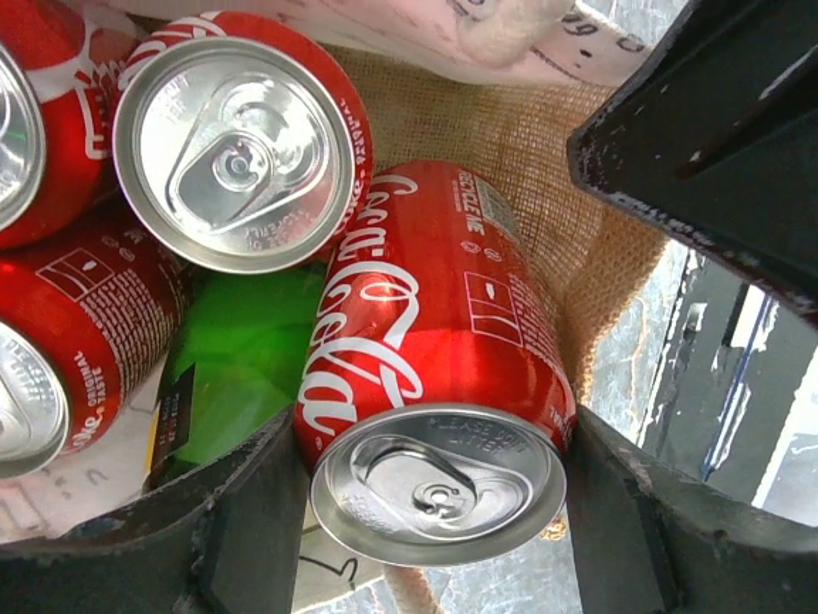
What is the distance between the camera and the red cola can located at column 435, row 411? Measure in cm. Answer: approx. 10.4 cm
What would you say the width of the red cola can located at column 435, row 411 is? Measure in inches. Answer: approx. 2.3 in
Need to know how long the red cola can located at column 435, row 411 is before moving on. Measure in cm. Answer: approx. 11.2 cm
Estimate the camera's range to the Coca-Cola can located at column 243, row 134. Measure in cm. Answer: approx. 12.2 cm
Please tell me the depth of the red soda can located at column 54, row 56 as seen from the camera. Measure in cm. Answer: approx. 11.6 cm
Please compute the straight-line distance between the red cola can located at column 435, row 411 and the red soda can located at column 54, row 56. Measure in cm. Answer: approx. 11.0 cm
